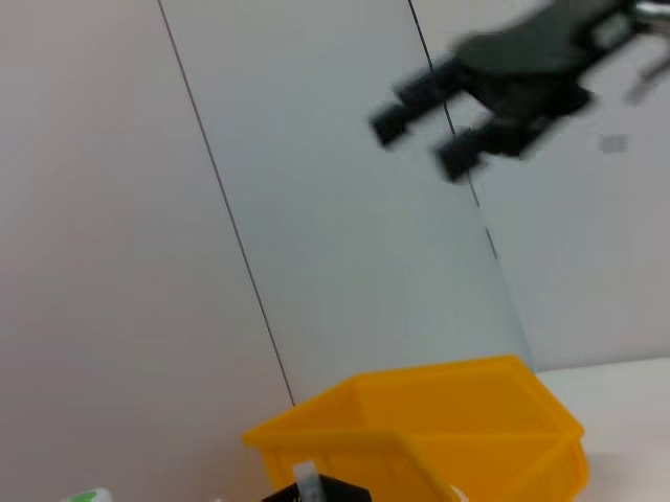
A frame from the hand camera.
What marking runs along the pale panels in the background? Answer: Thin dark lines
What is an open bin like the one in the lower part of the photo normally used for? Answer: It is normally used for holding or sorting small items.
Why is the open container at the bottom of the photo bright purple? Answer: The open container is not purple; it is yellow-orange.
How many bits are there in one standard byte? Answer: Eight bits
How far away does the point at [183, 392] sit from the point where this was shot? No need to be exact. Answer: Approximately 566 mm.
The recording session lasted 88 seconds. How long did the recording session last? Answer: 88 seconds
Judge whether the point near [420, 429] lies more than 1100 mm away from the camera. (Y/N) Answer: N.
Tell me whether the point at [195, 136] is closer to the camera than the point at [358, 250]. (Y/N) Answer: Y.
